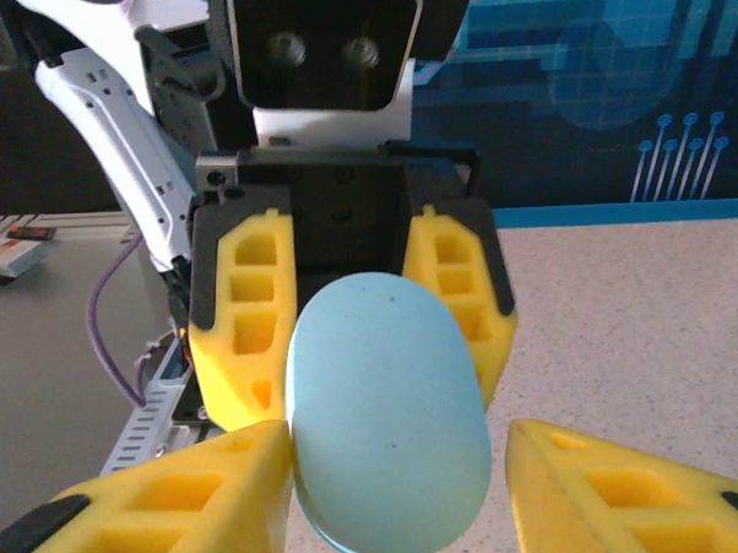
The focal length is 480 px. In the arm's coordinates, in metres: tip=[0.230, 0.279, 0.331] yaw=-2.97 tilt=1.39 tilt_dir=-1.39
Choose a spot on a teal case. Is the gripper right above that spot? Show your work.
Teal case: pixel (383, 410)
Spot straight below the gripper: (401, 444)
Gap right in the picture ≈ -0.003 m
Gap up in the picture ≈ 0.004 m
Picture right, in the arm's axes = (cos(yaw), sin(yaw)) = (cos(-2.97), sin(-2.97)) = (-0.985, -0.171)
Picture up, in the arm's axes = (-sin(yaw), cos(yaw)) = (0.171, -0.985)
Move = gap right × picture right + gap up × picture up = -0.003 × (-0.985, -0.171) + 0.004 × (0.171, -0.985) = (0.004, -0.003) m
New position = tip + move = (0.230, 0.279) + (0.004, -0.003) = (0.234, 0.276) m
Length of the move = √(0.004² + (-0.003)²) = 0.005 m
Lined up (within 0.02 m)? 0.005 < 0.02, so yes
